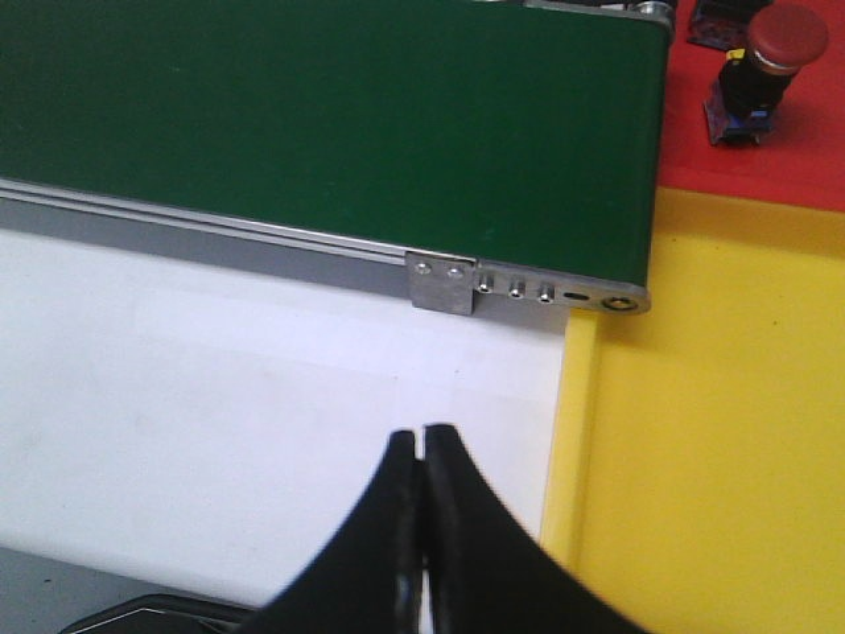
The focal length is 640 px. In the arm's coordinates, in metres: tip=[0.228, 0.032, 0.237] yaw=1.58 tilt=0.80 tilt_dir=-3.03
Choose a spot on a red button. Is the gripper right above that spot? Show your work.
Red button: pixel (773, 54)
Spot straight below the gripper: (477, 555)
Error right in the picture ~ 0.157 m
Error up in the picture ~ 0.215 m
Picture right, in the arm's axes = (cos(yaw), sin(yaw)) = (cos(1.58), sin(1.58)) = (-0.009, 1.000)
Picture up, in the arm's axes = (-sin(yaw), cos(yaw)) = (-1.000, -0.009)
Move = error right * picture right + error up * picture up = 0.157 * (-0.009, 1.000) + 0.215 * (-1.000, -0.009) = (-0.216, 0.155) m
New position = tip + move = (0.228, 0.032) + (-0.216, 0.155) = (0.012, 0.187) m
Length of the move = sqrt((-0.216)**2 + 0.155**2) = 0.266 m
Lined up (within 0.02 m)? 0.266 >= 0.02, so no
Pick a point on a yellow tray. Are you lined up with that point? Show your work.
Yellow tray: pixel (713, 437)
Spot straight below the gripper: (477, 555)
Error right in the picture ~ 0.120 m
Error up in the picture ~ 0.051 m
Picture right, in the arm's axes = (cos(yaw), sin(yaw)) = (cos(1.58), sin(1.58)) = (-0.009, 1.000)
Picture up, in the arm's axes = (-sin(yaw), cos(yaw)) = (-1.000, -0.009)
Move = error right * picture right + error up * picture up = 0.120 * (-0.009, 1.000) + 0.051 * (-1.000, -0.009) = (-0.052, 0.120) m
New position = tip + move = (0.228, 0.032) + (-0.052, 0.120) = (0.176, 0.152) m
Length of the move = sqrt((-0.052)**2 + 0.120**2) = 0.131 m
Lined up (within 0.02 m)? 0.131 >= 0.02, so no
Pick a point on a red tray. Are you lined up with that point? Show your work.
Red tray: pixel (779, 164)
Spot straight below the gripper: (477, 555)
Error right in the picture ~ 0.185 m
Error up in the picture ~ 0.203 m
Picture right, in the arm's axes = (cos(yaw), sin(yaw)) = (cos(1.58), sin(1.58)) = (-0.009, 1.000)
Picture up, in the arm's axes = (-sin(yaw), cos(yaw)) = (-1.000, -0.009)
Move = error right * picture right + error up * picture up = 0.185 * (-0.009, 1.000) + 0.203 * (-1.000, -0.009) = (-0.205, 0.183) m
New position = tip + move = (0.228, 0.032) + (-0.205, 0.183) = (0.023, 0.215) m
Length of the move = sqrt((-0.205)**2 + 0.183**2) = 0.275 m
Lined up (within 0.02 m)? 0.275 >= 0.02, so no
